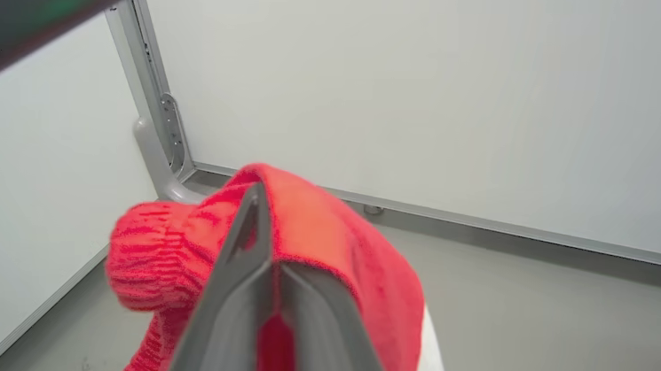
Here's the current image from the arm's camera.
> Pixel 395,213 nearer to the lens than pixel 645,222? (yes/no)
No
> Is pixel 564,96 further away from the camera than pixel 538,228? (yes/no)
No
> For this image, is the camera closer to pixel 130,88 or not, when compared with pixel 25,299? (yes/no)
No
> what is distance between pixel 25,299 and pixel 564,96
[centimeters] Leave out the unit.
76.5
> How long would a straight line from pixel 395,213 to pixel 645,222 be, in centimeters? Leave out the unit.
36.8
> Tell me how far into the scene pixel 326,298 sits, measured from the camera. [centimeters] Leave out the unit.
7.7
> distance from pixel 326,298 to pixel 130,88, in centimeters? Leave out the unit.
69.5
